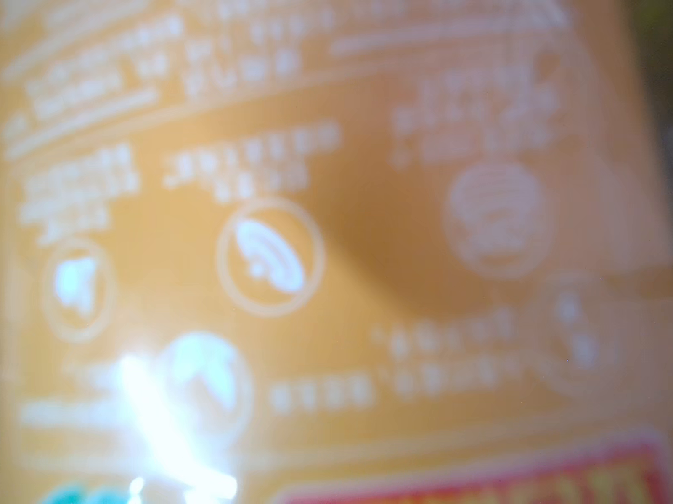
Seen from the camera, pixel (351,434) lies at a depth of 107 mm.
The distance from pixel (349,479) to pixel (327,439) is 11 mm.
Between pixel (329,444) and pixel (298,441), the distance is 43 mm.
The range from the camera to pixel (349,479) is 60 mm.
